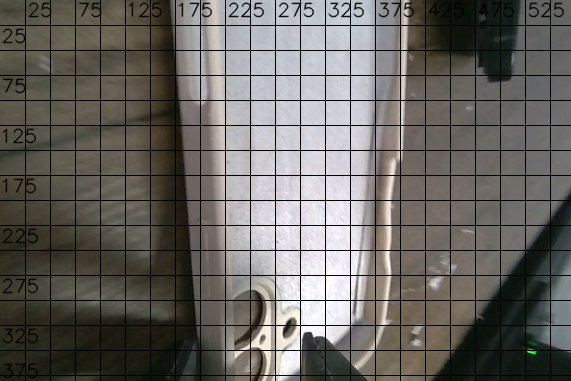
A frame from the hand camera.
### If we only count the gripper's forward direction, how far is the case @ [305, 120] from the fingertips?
3.8 cm

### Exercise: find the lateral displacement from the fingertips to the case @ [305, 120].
Right 1.5 cm

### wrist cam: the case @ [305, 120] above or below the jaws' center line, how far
Up 4.9 cm

